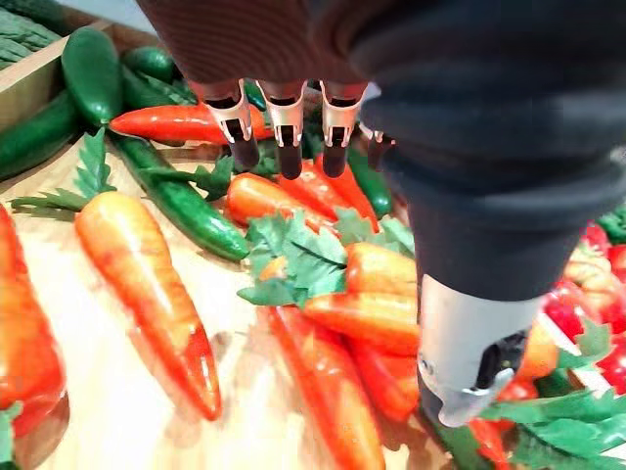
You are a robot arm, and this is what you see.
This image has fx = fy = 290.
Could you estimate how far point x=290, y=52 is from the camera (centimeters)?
About 7.7 cm.
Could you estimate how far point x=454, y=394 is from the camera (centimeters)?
About 7.8 cm.
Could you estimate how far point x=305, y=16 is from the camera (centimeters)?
About 6.3 cm.
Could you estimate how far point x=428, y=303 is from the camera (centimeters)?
About 6.8 cm.
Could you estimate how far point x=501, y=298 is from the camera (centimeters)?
About 5.6 cm.
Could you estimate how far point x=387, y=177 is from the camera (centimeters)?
About 6.1 cm.
